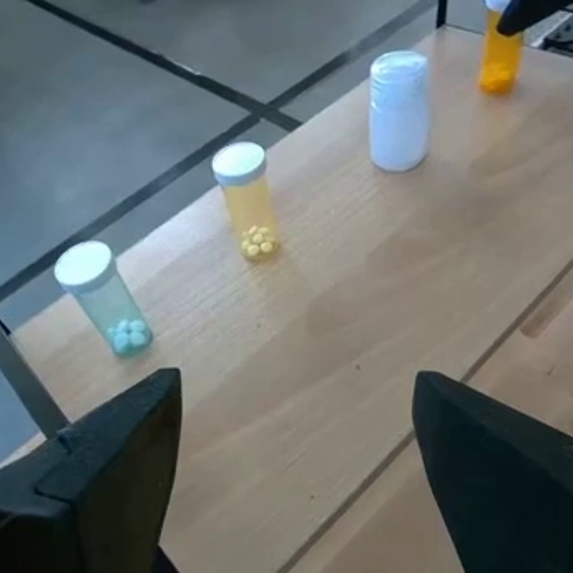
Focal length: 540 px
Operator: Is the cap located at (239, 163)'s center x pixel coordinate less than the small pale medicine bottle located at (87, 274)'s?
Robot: No.
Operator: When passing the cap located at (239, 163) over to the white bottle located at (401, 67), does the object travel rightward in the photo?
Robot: Yes.
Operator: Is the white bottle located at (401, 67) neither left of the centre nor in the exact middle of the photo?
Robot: Yes.
